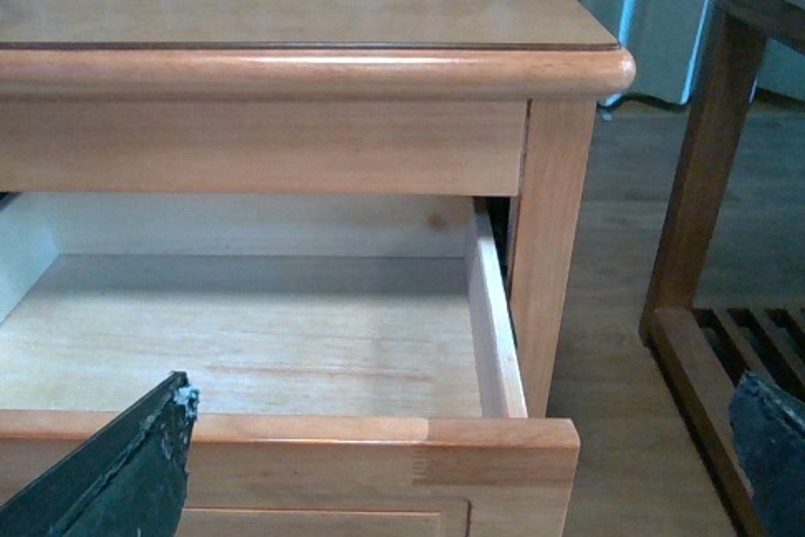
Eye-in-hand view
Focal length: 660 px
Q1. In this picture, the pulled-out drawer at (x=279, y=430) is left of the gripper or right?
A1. From what I can see, left.

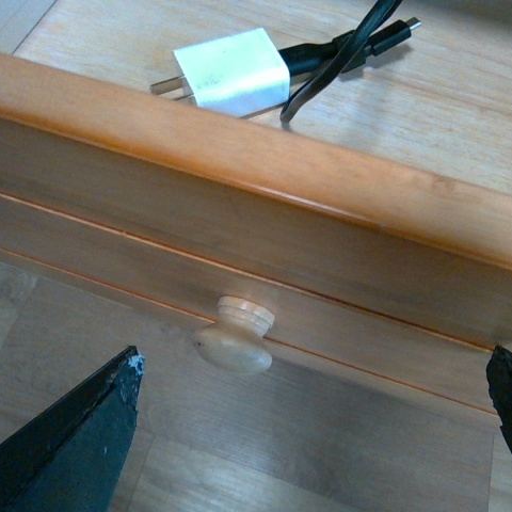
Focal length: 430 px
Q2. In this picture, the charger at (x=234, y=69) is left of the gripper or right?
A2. From what I can see, left.

